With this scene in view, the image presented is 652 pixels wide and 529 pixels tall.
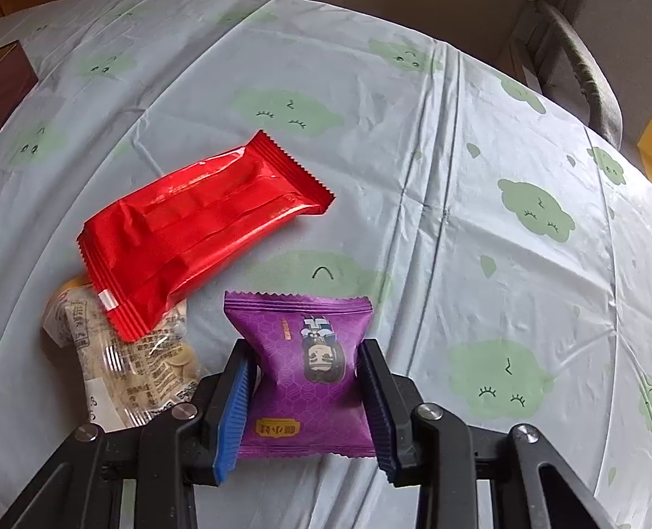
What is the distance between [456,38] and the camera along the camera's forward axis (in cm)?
91.7

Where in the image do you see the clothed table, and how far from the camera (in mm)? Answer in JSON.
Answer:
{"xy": [422, 162], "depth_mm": 194}

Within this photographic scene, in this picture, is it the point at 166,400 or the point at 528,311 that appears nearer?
the point at 166,400

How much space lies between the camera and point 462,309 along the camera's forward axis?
0.16 metres

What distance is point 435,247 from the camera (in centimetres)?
17.2

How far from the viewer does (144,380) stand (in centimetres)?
9.7

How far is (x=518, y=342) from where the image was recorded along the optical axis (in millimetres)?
158

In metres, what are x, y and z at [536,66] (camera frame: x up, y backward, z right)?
(0.568, -0.704, 0.627)

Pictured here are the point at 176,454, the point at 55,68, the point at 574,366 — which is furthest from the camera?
the point at 55,68

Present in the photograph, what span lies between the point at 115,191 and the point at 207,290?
0.271ft

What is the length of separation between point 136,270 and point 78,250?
2.55 inches

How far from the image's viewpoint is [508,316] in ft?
0.54

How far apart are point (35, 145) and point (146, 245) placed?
0.553 ft

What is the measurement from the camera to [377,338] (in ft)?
0.49

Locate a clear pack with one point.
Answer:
[134,367]

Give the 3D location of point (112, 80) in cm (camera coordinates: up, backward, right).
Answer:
(14.6, -19.5, -16.7)

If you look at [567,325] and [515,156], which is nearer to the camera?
[567,325]

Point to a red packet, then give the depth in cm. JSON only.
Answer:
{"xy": [197, 228], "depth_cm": 12.7}

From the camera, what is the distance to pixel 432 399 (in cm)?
14.0

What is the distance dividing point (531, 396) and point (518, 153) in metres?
0.17
